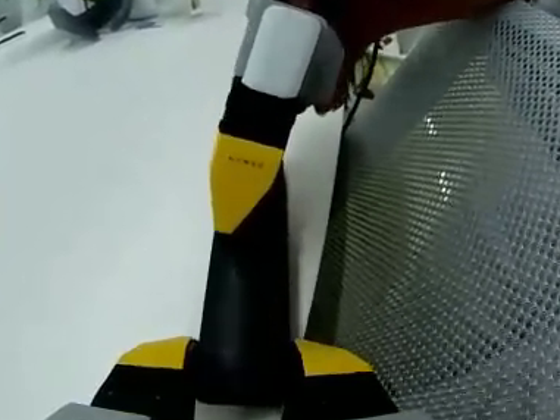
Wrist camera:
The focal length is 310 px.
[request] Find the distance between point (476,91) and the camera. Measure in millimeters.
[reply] 127 millimeters.
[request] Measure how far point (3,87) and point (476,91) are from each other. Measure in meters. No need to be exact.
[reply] Roughly 0.57 meters.
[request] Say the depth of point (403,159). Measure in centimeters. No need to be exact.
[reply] The camera is 17 centimeters from point (403,159).
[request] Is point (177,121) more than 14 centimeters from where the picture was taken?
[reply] Yes
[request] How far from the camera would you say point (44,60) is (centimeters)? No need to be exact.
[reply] Depth: 37 centimeters.
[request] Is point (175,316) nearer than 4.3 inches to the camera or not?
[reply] No
